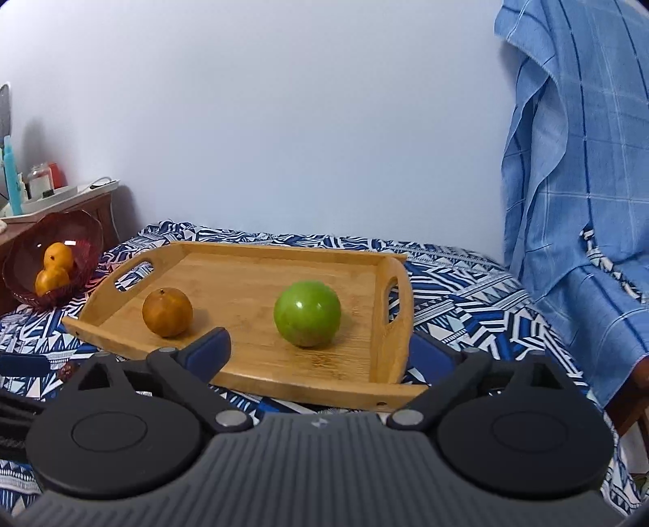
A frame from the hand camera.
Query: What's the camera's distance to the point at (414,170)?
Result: About 22.4 inches
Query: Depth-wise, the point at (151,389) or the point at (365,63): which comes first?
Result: The point at (151,389)
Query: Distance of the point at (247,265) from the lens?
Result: About 16.7 inches
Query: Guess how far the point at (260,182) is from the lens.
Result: About 24.9 inches
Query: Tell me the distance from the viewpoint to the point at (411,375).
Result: About 9.5 inches
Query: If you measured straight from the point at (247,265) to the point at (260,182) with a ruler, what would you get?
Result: About 10.7 inches
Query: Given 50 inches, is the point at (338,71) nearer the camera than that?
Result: Yes
